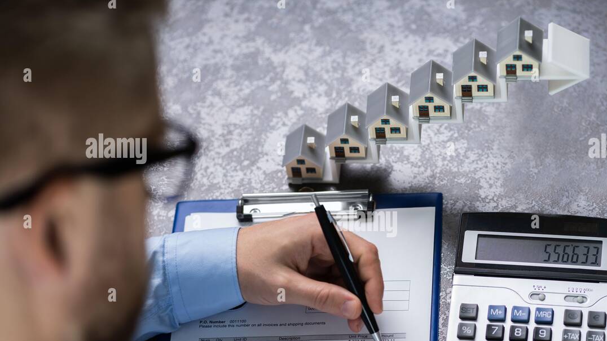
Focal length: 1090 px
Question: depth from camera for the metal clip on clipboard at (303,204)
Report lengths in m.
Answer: Roughly 0.932 metres.

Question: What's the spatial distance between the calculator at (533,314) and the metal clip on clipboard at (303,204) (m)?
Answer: 0.226 metres or so.

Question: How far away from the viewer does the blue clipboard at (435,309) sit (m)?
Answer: It's 0.862 metres away.

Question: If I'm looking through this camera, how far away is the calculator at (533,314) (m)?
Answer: Depth: 0.831 metres.

